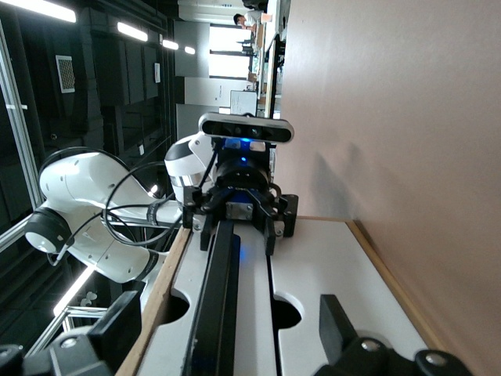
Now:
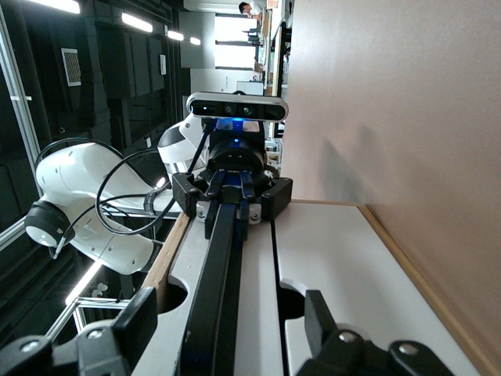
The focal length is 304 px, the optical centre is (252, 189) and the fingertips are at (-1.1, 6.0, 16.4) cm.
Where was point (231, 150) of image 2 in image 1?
[239, 169]
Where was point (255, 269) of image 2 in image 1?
[251, 283]
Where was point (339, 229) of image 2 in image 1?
[329, 244]
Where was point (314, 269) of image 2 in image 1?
[304, 283]
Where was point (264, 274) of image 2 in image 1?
[259, 287]
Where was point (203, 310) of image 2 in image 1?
[207, 321]
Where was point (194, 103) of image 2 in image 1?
[206, 124]
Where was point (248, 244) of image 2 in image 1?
[244, 259]
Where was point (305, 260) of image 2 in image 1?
[297, 274]
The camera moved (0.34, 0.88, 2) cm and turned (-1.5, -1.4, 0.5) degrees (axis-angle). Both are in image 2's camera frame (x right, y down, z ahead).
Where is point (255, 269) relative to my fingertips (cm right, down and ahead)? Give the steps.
Match in image 1: (251, 283)
Lens distortion: small
With the camera's turn undone = (251, 283) rotated by (1.5, 1.4, -0.5) degrees = (259, 274)
Parallax in y = 274 - 269 = 5 px, too small to triangulate
Estimated depth ≈ 22.7 cm
Right of the camera = (x - centre x) · depth / focal length = (255 - 252) · 22.7 / 304 = 0.2 cm
Down from the camera = (y - centre y) · depth / focal length = (269 - 189) · 22.7 / 304 = 6.0 cm
Offset = (right, down, depth) - fingertips = (0.2, 6.0, 22.7) - (-1.1, 6.0, 16.4) = (1.3, 0.0, 6.3) cm
Between the fingers? no
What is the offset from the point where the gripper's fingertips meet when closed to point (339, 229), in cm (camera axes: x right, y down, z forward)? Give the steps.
Match in image 1: (329, 244)
Lens distortion: small
With the camera's turn undone = (329, 244) rotated by (1.5, 1.4, -0.5) degrees = (337, 235)
Parallax in y = 235 - 229 = 6 px, too small to triangulate
Estimated depth ≈ 28.8 cm
Right of the camera = (x - centre x) · depth / focal length = (339 - 252) · 28.8 / 304 = 8.2 cm
Down from the camera = (y - centre y) · depth / focal length = (229 - 189) · 28.8 / 304 = 3.8 cm
Offset = (right, down, depth) - fingertips = (8.2, 3.8, 28.8) - (-1.1, 6.0, 16.4) = (9.3, -2.2, 12.4) cm
Between the fingers? no
